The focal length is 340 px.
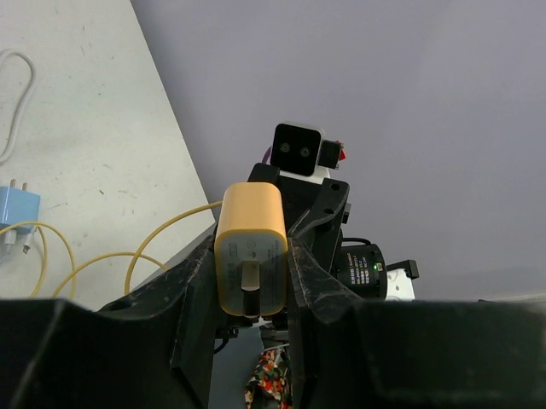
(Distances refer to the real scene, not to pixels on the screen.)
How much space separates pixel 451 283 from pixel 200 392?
78.8 centimetres

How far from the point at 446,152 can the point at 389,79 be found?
0.18 m

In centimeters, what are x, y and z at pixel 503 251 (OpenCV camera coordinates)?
(49.2, 9.1, 68.7)

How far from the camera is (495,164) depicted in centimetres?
63.4

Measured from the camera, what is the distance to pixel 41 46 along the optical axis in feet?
1.49

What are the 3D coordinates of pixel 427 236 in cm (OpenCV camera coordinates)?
(34.6, 6.2, 71.5)

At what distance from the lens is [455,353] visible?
31 mm

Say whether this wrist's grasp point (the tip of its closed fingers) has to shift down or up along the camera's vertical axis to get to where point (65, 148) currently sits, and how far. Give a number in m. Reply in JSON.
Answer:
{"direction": "up", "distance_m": 0.098}

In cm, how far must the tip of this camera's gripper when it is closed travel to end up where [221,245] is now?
3.1

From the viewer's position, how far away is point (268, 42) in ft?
2.18

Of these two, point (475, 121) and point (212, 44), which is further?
point (212, 44)

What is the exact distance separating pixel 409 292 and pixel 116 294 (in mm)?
421

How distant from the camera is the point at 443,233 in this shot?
0.70 meters

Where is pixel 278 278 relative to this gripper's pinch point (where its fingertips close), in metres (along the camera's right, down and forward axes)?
(0.010, 0.010, -0.024)

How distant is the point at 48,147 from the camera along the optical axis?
1.416ft

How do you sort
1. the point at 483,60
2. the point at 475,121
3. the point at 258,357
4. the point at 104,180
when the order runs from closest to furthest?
the point at 104,180, the point at 483,60, the point at 475,121, the point at 258,357

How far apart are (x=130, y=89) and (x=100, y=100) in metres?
0.09

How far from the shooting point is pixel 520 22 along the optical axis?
1.794 ft

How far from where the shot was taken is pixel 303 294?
0.08 m

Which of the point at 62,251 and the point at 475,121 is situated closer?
the point at 62,251

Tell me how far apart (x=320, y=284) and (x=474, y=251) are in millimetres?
747

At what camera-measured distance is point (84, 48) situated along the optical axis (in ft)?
1.73

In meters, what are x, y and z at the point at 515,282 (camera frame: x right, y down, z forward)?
(0.528, 0.159, 0.702)

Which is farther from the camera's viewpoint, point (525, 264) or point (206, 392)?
point (525, 264)

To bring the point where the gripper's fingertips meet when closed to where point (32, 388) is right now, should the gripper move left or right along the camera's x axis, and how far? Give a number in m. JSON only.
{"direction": "left", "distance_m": 0.016}

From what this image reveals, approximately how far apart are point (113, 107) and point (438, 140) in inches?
23.49

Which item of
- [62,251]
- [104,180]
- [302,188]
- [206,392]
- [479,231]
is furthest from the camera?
[479,231]
